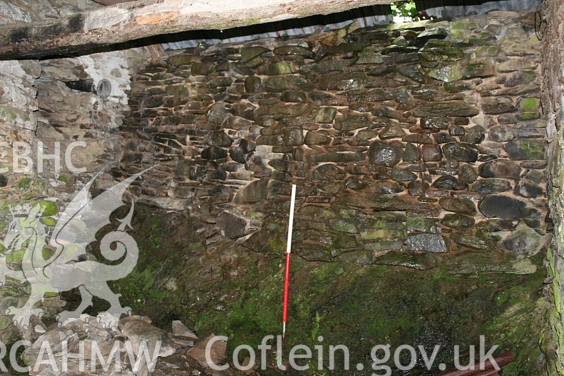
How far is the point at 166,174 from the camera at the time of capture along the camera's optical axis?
5.45 m

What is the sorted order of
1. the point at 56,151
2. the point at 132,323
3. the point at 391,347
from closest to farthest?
the point at 391,347 → the point at 132,323 → the point at 56,151

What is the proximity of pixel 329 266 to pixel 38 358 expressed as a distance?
2497mm

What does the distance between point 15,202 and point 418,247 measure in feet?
12.0

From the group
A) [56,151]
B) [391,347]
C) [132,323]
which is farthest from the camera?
[56,151]

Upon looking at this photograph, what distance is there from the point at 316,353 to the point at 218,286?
49.4 inches

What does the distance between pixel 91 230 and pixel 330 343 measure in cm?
296

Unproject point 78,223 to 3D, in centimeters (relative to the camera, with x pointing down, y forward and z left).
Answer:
(38, 515, 217)

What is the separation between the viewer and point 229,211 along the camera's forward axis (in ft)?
16.5

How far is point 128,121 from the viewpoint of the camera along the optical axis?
572 cm

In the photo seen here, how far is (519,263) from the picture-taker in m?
3.83

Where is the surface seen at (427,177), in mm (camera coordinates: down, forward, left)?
(-96, 4251, -1278)

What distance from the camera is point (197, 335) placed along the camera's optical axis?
4213 millimetres

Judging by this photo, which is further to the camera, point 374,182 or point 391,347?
point 374,182

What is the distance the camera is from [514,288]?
3.65 meters

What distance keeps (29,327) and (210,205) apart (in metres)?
2.00

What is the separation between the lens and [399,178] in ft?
14.1

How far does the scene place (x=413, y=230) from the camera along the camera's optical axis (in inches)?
166

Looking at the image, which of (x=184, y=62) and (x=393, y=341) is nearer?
(x=393, y=341)

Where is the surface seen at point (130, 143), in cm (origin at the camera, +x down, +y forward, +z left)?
(-53, 568, 178)

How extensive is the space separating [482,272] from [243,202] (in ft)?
7.71

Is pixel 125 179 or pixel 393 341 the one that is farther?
pixel 125 179

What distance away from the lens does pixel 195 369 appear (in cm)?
384
